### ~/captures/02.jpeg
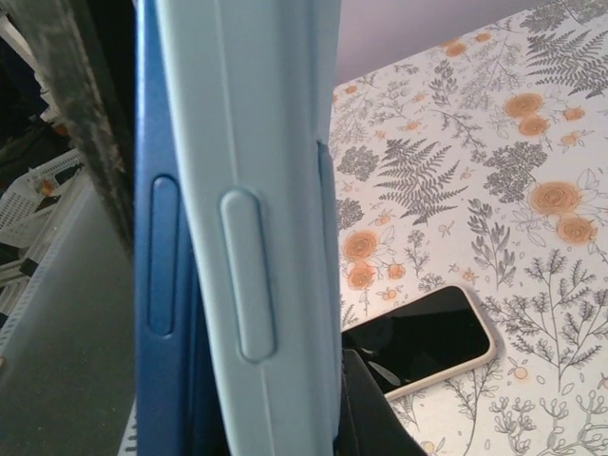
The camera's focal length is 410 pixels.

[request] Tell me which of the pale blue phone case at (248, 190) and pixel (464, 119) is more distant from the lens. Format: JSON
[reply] {"estimate": "pixel (464, 119)"}
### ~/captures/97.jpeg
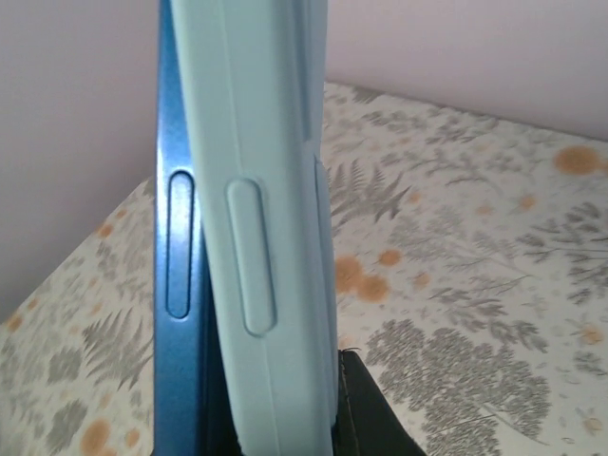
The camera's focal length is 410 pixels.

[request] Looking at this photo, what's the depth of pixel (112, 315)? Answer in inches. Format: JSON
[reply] {"estimate_in": 22.6}
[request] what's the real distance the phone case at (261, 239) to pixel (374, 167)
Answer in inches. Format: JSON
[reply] {"estimate_in": 19.4}
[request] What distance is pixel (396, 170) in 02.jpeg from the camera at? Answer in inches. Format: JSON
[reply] {"estimate_in": 19.6}
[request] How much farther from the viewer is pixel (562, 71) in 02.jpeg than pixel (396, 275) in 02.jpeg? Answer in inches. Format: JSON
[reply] {"estimate_in": 2.5}
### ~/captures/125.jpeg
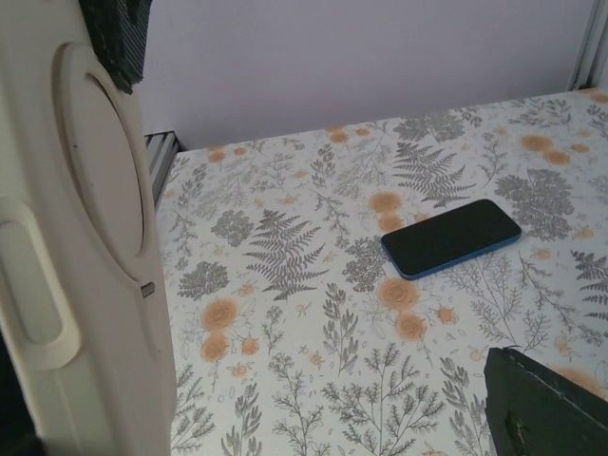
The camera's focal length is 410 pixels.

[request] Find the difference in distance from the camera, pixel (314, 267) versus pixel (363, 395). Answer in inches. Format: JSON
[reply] {"estimate_in": 4.5}
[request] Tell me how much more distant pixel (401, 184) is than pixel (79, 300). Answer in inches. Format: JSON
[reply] {"estimate_in": 19.2}
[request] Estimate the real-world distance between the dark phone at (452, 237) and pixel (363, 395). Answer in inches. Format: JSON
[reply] {"estimate_in": 8.2}
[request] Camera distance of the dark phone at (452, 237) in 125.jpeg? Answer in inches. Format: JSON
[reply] {"estimate_in": 18.2}
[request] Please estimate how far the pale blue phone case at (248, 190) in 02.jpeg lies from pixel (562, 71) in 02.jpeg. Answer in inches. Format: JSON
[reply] {"estimate_in": 22.1}
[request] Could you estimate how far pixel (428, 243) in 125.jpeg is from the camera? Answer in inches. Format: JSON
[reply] {"estimate_in": 18.2}
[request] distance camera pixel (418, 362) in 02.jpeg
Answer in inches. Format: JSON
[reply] {"estimate_in": 13.2}
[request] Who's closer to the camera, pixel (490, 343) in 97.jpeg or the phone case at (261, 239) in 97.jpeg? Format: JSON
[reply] {"estimate": "phone case at (261, 239) in 97.jpeg"}
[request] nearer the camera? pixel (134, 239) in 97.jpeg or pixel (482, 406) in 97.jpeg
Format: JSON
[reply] {"estimate": "pixel (482, 406) in 97.jpeg"}
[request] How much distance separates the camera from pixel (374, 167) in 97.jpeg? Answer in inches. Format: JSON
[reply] {"estimate_in": 20.5}
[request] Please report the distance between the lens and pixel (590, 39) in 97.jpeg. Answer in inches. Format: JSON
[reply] {"estimate_in": 13.5}
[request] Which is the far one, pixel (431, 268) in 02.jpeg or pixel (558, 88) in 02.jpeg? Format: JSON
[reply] {"estimate": "pixel (558, 88) in 02.jpeg"}
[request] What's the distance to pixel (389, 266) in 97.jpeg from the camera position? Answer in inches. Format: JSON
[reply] {"estimate_in": 16.9}
